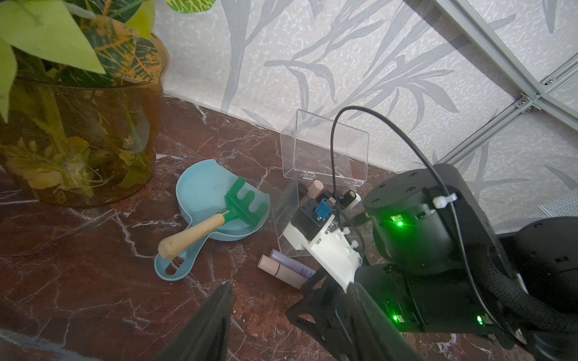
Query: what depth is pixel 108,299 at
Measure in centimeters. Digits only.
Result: 21.1
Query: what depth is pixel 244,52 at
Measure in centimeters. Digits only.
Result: 44.0
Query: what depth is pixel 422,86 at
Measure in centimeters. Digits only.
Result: 56.6
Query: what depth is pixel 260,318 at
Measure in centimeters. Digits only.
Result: 26.3
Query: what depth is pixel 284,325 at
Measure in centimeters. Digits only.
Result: 27.2
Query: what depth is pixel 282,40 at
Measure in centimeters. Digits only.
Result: 43.5
